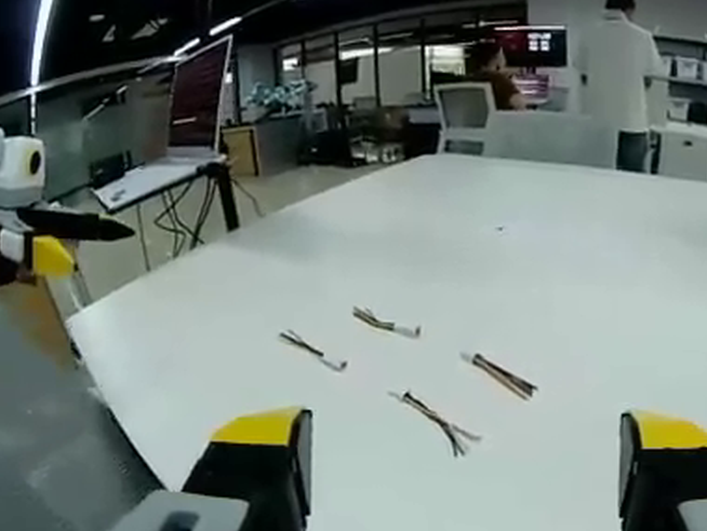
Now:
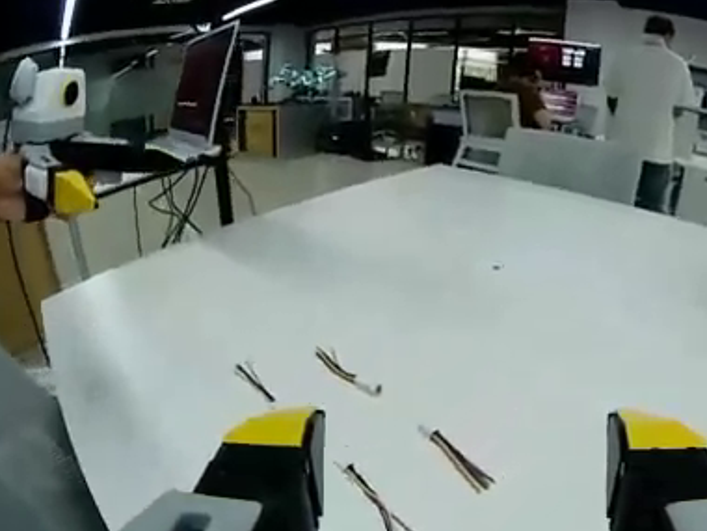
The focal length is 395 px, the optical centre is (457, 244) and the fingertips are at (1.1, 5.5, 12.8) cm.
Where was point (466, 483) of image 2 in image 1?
[511, 393]
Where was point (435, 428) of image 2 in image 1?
[475, 352]
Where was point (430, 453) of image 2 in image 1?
[474, 373]
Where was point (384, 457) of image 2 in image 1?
[435, 382]
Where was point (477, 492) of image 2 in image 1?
[523, 399]
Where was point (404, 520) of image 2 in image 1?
[465, 428]
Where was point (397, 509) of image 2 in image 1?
[456, 421]
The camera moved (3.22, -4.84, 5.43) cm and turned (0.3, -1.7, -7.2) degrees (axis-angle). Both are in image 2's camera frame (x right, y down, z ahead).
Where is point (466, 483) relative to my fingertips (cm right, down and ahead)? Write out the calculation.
In image 1: (511, 393)
Lens distortion: too large to triangulate
Estimated depth ≈ 25.9 cm
Right of the camera ≈ 0.6 cm
Down from the camera ≈ 18.0 cm
From the fingertips = (right, down, depth) − fingertips = (0.6, 18.0, 25.9) − (1.1, 5.5, 12.8) = (-0.5, 12.5, 13.1) cm
Is that point where the fingertips would close? no
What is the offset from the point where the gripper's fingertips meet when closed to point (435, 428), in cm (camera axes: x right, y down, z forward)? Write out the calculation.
In image 1: (475, 352)
Lens distortion: too large to triangulate
Estimated depth ≈ 31.0 cm
Right of the camera ≈ -1.9 cm
Down from the camera ≈ 15.6 cm
From the fingertips = (right, down, depth) − fingertips = (-1.9, 15.6, 31.0) − (1.1, 5.5, 12.8) = (-3.0, 10.1, 18.2) cm
Is that point where the fingertips would close? no
